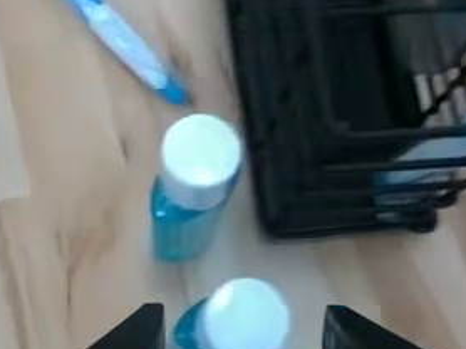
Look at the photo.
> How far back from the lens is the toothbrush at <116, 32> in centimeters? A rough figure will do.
25cm
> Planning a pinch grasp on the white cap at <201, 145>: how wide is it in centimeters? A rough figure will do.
2cm
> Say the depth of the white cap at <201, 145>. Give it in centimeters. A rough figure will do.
15cm
